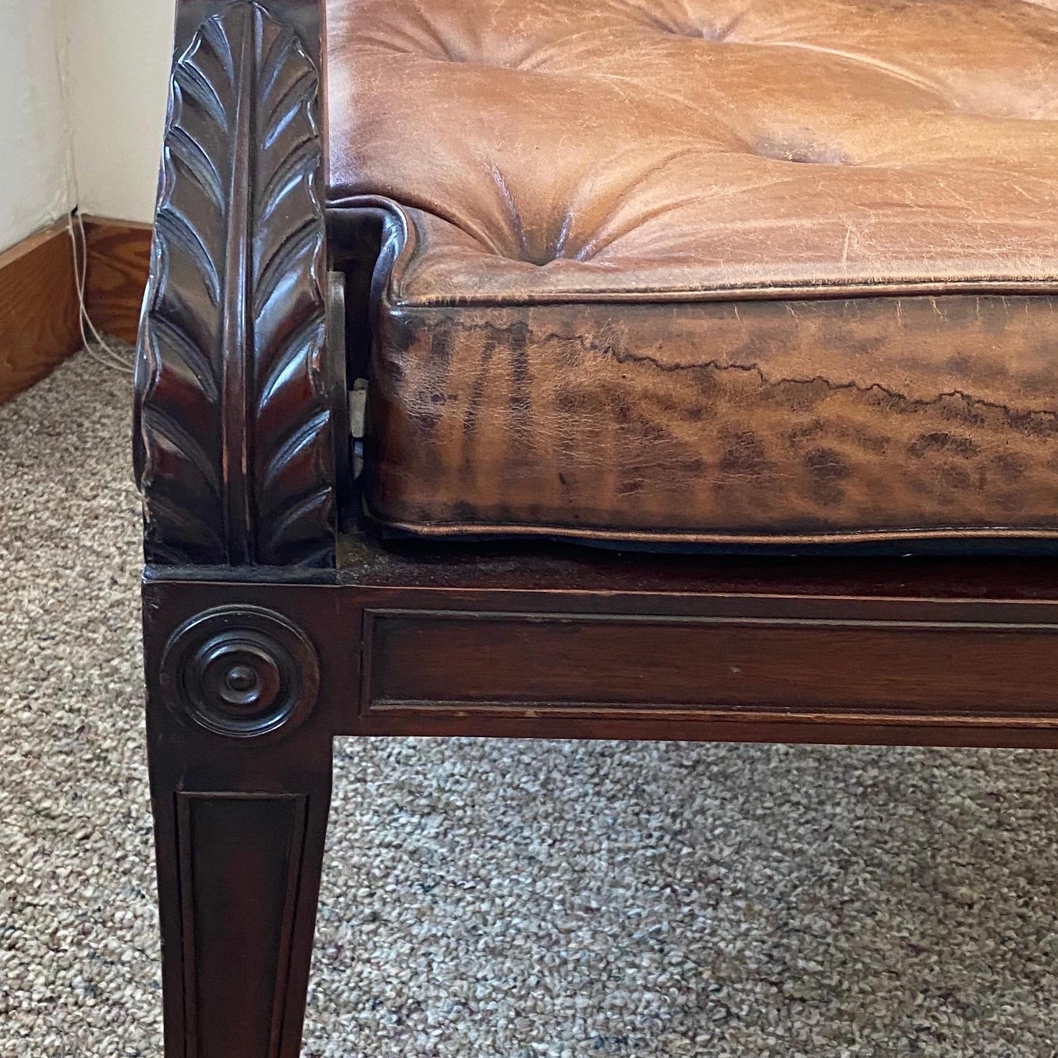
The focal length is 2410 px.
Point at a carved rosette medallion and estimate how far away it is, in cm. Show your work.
Pixel: (241, 673)
Edges: (161, 664), (320, 680)
Size in the image = √((320 − 161)² + (680 − 664)²) = 160 px
Real size ≈ 5.0 cm
Depth = focal length × real size ÷ size in the image = 2410 × 5.0 ÷ 160 = 75.3 cm
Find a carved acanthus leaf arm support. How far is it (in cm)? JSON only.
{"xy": [239, 30], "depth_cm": 78.2}
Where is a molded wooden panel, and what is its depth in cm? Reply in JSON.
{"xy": [229, 1048], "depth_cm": 81.2}
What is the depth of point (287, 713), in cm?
76.2
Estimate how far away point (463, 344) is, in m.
0.74
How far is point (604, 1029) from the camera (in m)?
1.16
